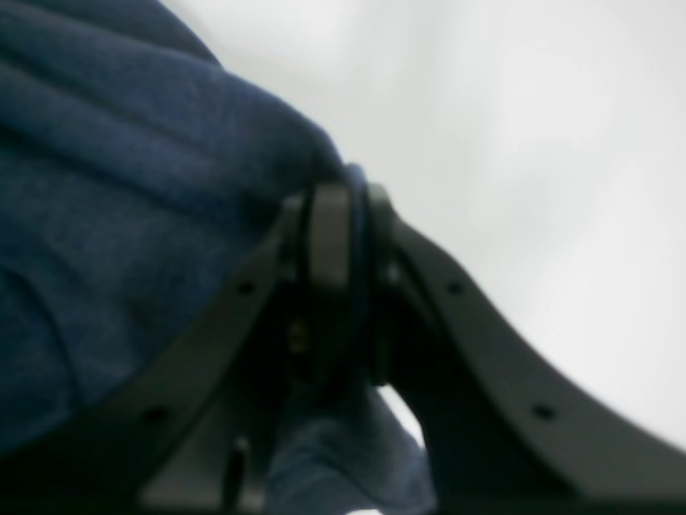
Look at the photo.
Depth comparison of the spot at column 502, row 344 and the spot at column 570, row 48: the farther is the spot at column 570, row 48.
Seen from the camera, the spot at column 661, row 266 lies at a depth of 22.6 centimeters.
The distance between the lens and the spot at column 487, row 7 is 22.4 centimeters.
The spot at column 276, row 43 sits 20.7 centimeters from the camera.
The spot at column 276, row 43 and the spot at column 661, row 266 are 20.9 centimeters apart.
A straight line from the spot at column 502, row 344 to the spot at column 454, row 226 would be 14.8 centimeters long.
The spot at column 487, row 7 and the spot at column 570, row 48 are 4.6 centimeters apart.
